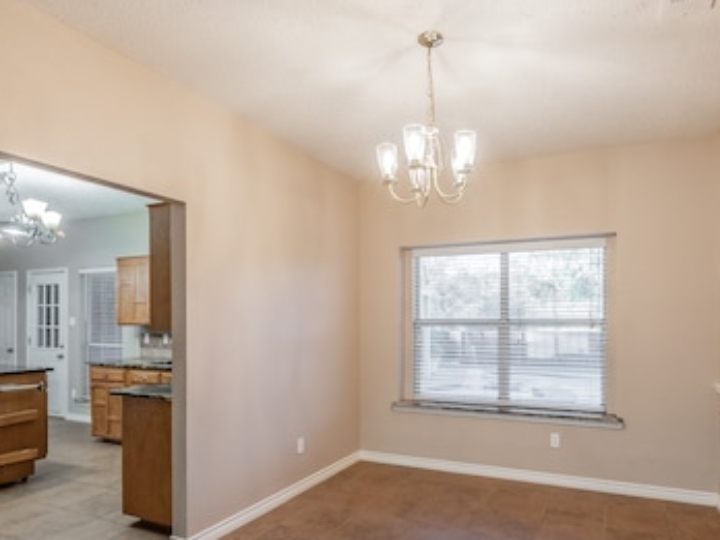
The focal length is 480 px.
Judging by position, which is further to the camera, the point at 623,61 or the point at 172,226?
the point at 172,226

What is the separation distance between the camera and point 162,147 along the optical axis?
9.57 ft

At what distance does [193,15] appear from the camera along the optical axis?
2.41 meters

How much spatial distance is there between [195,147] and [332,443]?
257 centimetres

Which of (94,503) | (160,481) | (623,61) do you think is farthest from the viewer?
(94,503)

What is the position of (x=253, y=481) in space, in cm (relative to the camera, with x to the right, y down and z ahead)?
(-71, 148, 330)

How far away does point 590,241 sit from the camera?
3782mm

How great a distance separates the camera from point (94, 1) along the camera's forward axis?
236 centimetres

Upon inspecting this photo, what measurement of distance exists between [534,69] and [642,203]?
1612 mm

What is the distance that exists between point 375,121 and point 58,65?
172cm

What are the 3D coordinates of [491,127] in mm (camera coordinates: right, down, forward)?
(954, -970, 3428)

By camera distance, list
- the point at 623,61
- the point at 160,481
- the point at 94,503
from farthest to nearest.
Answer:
the point at 94,503 > the point at 160,481 > the point at 623,61

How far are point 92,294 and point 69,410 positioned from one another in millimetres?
1598

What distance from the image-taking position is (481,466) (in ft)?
12.9

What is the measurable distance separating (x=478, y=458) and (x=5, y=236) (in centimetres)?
595

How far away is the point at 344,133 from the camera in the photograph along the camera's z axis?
3647 millimetres

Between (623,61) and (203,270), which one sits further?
(203,270)

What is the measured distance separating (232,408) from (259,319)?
2.09ft

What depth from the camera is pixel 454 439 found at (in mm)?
4068

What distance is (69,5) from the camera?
2.40 meters

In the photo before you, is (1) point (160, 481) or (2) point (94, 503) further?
(2) point (94, 503)

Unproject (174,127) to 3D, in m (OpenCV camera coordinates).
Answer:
(-1.01, -0.77, 3.00)

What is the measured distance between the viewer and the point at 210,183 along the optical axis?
10.5ft
